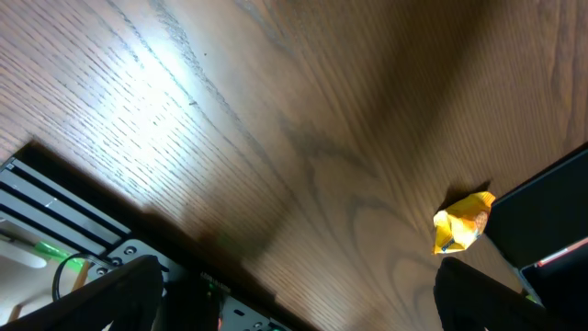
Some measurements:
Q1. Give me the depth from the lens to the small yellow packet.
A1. 0.318 m

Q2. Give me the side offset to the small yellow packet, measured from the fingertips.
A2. 0.176 m right

